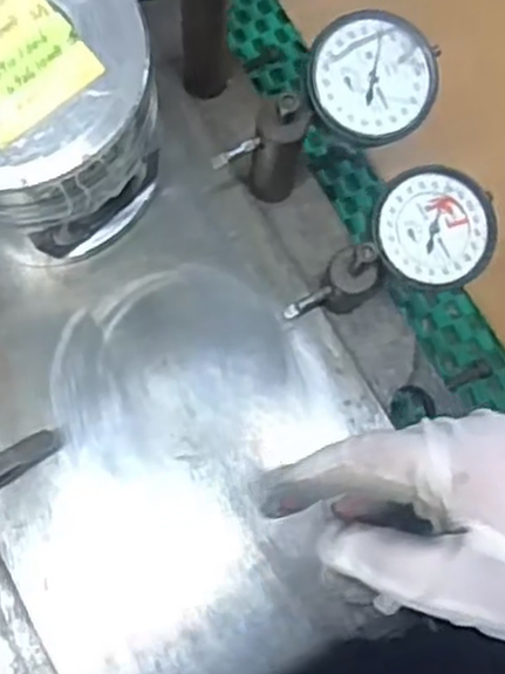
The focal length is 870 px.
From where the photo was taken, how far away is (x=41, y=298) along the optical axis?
16.11 inches

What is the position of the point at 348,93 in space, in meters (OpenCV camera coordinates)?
(0.040, -0.102, 0.366)

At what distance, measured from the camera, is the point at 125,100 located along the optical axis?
326 millimetres

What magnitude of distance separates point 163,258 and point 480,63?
351mm

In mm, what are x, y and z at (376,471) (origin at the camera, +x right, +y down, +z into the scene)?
(41, 45, 296)

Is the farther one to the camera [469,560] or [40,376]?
[40,376]

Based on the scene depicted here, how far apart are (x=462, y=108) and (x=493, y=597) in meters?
0.444

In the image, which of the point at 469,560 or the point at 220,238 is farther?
the point at 220,238

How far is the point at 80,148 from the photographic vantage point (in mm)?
320

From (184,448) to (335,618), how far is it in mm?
99

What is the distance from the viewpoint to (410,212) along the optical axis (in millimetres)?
391

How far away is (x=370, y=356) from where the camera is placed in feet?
1.392

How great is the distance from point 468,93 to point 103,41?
1.252 feet

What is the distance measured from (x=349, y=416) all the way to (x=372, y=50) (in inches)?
6.36

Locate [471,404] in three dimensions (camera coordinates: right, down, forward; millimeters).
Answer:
(136, 42, 563)

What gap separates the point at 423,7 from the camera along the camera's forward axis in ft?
2.219

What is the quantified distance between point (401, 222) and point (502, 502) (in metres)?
0.153

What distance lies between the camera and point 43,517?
0.391 metres

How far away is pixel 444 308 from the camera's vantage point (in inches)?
22.59

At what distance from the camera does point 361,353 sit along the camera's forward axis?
0.423 m
